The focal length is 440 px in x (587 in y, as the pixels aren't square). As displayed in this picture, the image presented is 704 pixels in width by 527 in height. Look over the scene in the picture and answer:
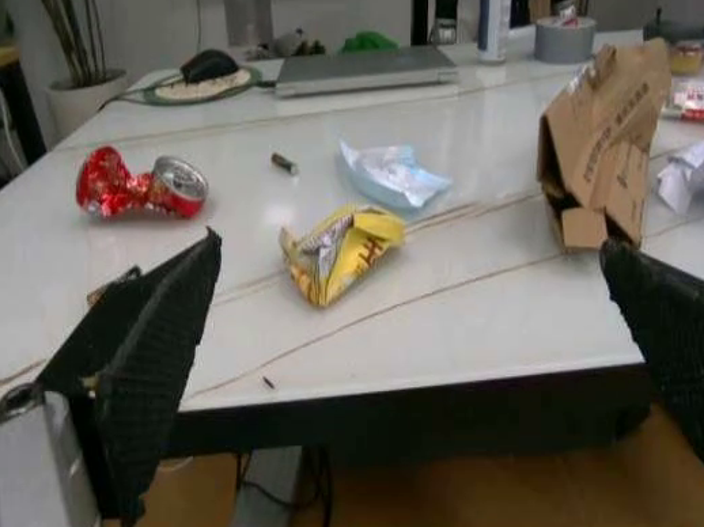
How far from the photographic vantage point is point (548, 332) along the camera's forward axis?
29.5cm

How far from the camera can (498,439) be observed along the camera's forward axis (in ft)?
3.775

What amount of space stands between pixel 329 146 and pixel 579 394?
373mm

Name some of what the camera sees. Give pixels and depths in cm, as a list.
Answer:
- crushed red wrapper (143,182): 45.0 cm
- yellow wrapper (340,250): 33.6 cm

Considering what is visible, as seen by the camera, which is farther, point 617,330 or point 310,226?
point 310,226

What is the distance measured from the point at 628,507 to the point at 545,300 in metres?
1.005

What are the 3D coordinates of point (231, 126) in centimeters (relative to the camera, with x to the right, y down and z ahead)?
(-17.5, -15.1, 63.8)

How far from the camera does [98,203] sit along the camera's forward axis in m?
0.440

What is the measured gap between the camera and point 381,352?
293mm

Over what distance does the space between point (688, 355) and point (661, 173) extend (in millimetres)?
407

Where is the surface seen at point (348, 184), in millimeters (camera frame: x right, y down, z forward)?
(-3, -66, 474)

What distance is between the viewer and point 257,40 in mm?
1967

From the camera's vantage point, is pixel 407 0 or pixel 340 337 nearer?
pixel 340 337

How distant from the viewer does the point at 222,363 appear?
0.973ft

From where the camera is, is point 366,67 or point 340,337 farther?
point 366,67

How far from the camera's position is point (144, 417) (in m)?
0.081

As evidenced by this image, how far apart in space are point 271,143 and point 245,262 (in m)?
0.232

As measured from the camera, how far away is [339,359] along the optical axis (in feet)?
0.957
